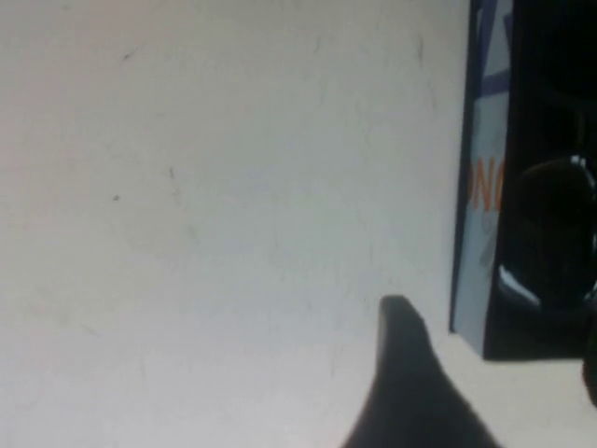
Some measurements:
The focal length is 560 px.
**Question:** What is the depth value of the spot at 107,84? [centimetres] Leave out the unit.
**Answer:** 22.2

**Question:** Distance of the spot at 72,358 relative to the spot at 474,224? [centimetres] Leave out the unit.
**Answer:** 17.4

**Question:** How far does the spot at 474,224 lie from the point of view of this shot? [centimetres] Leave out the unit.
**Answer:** 22.2

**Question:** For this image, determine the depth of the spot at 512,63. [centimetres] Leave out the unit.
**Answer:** 19.6

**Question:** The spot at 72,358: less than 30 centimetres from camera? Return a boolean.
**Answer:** true

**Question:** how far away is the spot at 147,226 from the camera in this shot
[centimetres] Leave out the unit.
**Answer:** 23.1

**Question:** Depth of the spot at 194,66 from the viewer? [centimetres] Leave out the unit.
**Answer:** 22.2

